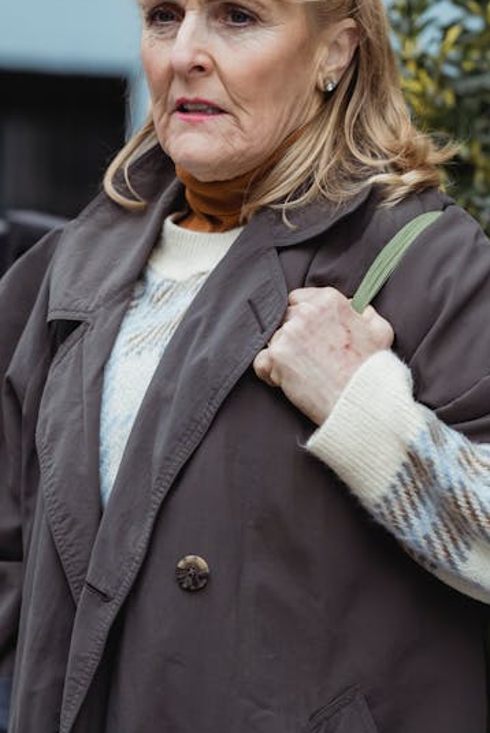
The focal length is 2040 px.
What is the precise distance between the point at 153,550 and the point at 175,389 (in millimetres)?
176

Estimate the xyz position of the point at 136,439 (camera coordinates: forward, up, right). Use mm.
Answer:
(2232, -80, -119)

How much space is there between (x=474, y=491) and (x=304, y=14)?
0.58 metres

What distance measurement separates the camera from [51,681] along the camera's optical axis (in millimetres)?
2320

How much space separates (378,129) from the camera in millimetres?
2334

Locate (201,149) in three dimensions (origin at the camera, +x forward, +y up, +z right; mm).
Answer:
(2264, 242, -48)

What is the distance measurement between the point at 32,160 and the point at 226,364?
4.32 m

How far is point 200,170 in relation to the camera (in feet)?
7.49

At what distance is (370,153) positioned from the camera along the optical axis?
2.32 meters

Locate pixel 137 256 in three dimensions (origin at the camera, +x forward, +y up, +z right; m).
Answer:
(2.39, 0.13, -0.13)

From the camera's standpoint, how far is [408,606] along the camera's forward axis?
2.18 m

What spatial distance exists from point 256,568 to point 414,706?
22 cm

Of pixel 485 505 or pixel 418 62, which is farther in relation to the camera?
pixel 418 62

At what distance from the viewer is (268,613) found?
7.10ft

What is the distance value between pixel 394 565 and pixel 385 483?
0.14m

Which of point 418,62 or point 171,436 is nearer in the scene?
point 171,436

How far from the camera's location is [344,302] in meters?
2.16

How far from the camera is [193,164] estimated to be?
2.27 meters

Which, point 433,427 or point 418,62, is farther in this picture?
point 418,62

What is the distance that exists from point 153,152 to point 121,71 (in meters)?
3.20

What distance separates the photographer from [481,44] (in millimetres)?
3023
